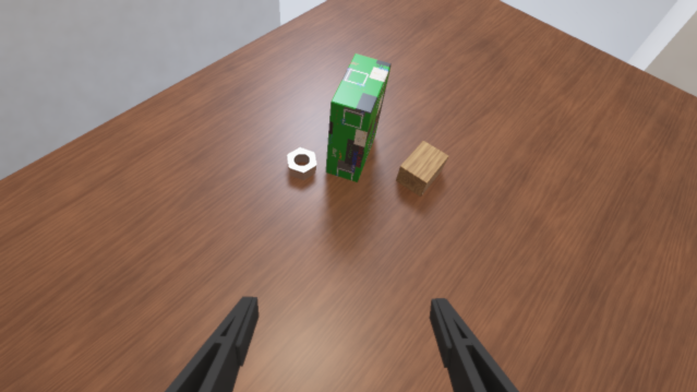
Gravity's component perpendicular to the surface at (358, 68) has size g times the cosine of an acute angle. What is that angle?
0°
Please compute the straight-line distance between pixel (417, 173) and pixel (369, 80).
3.8 inches
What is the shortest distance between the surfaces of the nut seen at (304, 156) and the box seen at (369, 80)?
0.4 inches
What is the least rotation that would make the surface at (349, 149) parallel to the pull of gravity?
0°
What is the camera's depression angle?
56°
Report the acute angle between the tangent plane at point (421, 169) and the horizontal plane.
0°
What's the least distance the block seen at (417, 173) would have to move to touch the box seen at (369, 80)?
1.4 inches
